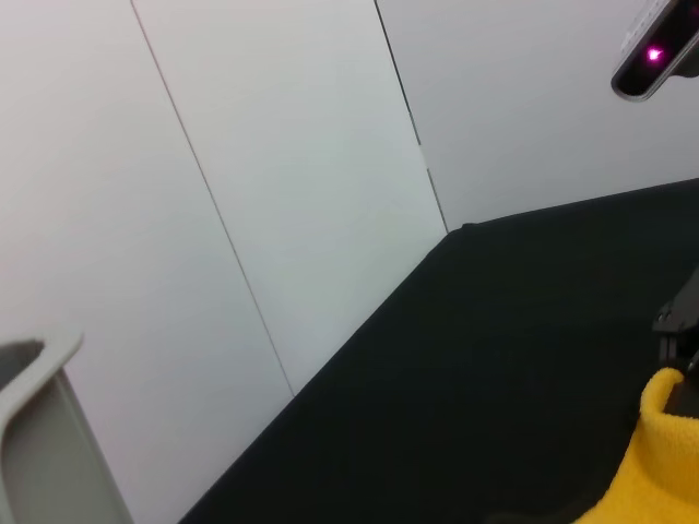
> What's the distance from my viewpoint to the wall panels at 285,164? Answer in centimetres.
The depth is 60.0 cm.
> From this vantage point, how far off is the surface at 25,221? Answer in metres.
It's roughly 0.399 m from the lens.
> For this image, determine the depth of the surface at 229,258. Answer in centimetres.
It's about 53.7 cm away.
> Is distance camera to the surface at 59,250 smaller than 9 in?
no
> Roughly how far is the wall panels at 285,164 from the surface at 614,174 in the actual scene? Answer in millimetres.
Roughly 402 mm in a straight line.
